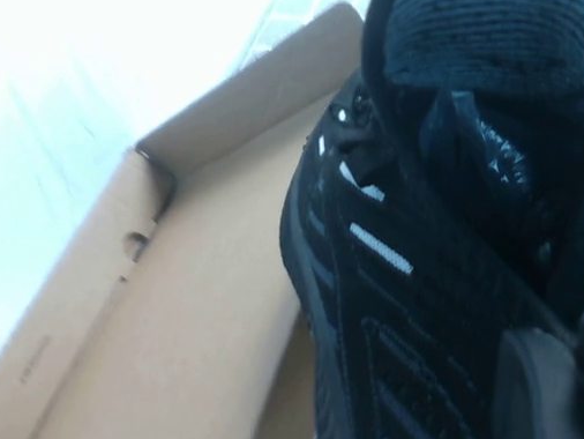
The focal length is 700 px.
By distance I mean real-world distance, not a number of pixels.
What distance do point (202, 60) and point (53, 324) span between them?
0.874 feet

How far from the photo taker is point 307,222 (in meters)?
0.186

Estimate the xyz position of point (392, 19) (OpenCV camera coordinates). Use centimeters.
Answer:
(1.9, -3.8, 13.6)

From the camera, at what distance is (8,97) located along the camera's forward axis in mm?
404

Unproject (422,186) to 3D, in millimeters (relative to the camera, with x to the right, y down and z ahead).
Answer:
(29, -7, 154)

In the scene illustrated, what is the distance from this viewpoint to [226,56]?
62.9cm

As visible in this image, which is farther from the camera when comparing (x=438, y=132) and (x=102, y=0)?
(x=102, y=0)

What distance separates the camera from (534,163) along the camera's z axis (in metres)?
0.152

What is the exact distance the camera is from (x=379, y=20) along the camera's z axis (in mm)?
136

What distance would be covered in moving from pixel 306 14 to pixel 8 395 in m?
0.433

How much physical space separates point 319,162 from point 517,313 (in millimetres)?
68

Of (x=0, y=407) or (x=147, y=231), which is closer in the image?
(x=0, y=407)

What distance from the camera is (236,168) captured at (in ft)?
1.451

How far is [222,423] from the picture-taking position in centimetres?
27.4

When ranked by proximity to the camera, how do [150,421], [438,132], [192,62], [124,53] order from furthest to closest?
[192,62] > [124,53] > [150,421] > [438,132]

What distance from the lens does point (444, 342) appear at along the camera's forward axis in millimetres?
141

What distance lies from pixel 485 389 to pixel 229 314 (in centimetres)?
20.7

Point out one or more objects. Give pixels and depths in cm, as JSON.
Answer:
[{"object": "shoe", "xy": [433, 289], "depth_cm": 14.6}]
